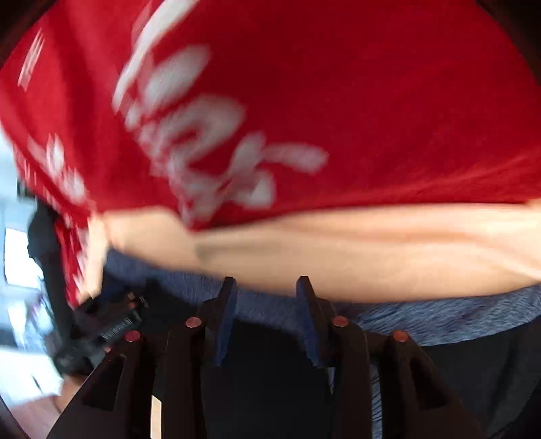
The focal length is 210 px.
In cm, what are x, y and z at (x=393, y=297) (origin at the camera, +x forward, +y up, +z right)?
(9.6, -3.7, 6.9)

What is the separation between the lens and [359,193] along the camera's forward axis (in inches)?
4.30

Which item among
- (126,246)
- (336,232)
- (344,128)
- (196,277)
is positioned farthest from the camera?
(126,246)

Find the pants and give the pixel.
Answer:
[440,314]

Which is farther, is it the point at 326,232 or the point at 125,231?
the point at 125,231

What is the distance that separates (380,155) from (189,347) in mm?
119

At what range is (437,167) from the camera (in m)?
0.081

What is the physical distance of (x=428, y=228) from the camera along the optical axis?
0.091 meters

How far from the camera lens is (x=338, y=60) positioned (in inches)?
2.22

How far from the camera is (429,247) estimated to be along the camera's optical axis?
0.090 meters

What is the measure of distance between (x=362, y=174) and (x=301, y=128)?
1.63 inches

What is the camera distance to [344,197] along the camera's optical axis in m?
0.115

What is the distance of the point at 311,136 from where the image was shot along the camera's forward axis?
0.301 ft

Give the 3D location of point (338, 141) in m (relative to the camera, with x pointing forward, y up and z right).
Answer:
(0.090, 0.044, 0.035)

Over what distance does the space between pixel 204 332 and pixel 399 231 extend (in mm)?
110

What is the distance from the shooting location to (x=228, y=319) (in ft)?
0.281

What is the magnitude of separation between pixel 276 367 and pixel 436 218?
0.445 ft

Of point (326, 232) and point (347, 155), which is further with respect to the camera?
point (326, 232)
